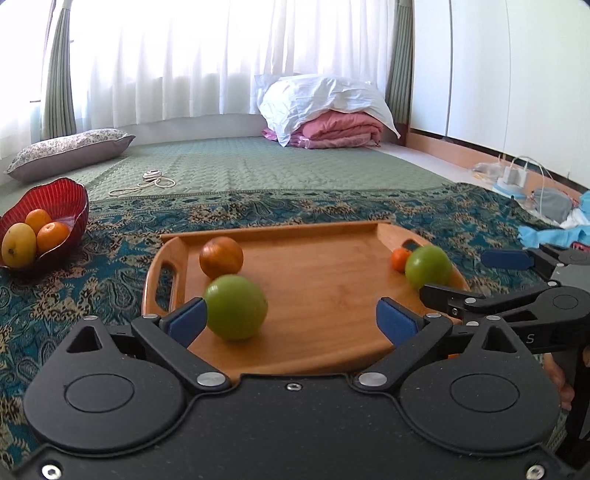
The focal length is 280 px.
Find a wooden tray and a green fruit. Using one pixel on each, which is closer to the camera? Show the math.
Wooden tray: at (322, 277), depth ≈ 33.4 cm
Green fruit: at (236, 302), depth ≈ 21.4 cm
Compare the depths: 21.4 < 33.4
Closer to the camera: green fruit
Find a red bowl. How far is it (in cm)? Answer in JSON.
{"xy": [64, 199], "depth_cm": 38.6}
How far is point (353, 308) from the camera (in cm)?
28.4
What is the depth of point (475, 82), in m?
1.001
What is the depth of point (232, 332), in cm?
21.6
